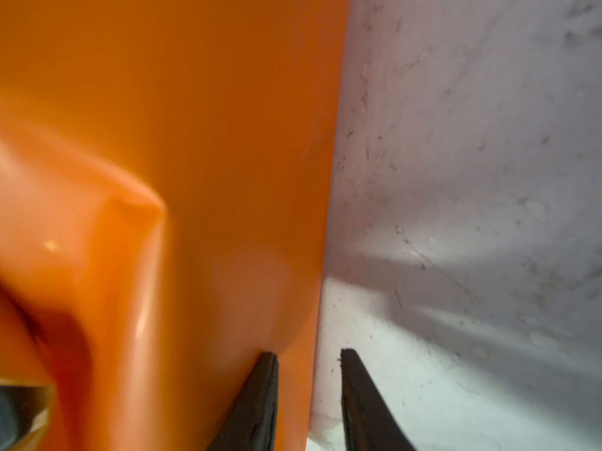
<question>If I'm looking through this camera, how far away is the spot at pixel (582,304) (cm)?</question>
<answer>Looking through the camera, the spot at pixel (582,304) is about 6 centimetres away.</answer>
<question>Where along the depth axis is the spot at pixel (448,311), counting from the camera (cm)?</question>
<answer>From the viewpoint of this photo, the spot at pixel (448,311) is 9 centimetres away.</answer>
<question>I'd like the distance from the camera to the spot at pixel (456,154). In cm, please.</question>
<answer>The z-distance from the camera to the spot at pixel (456,154) is 7 centimetres.</answer>
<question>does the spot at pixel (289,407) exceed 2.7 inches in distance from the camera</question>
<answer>yes</answer>
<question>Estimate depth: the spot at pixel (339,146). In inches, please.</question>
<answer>The spot at pixel (339,146) is at a depth of 4 inches.</answer>
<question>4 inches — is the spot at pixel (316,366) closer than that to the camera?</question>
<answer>no</answer>
